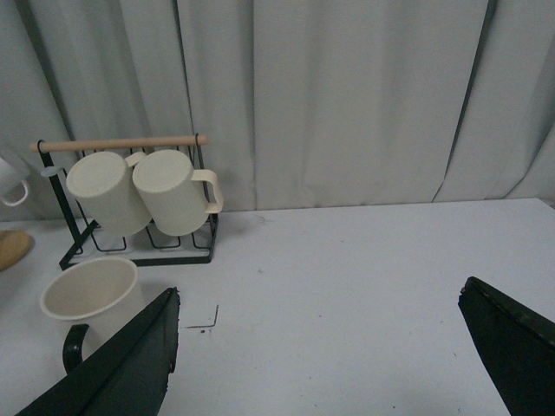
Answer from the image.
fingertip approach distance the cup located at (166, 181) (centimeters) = 31
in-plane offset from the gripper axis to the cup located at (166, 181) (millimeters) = 146 to the left, 110 down
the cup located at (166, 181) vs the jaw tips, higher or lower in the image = higher
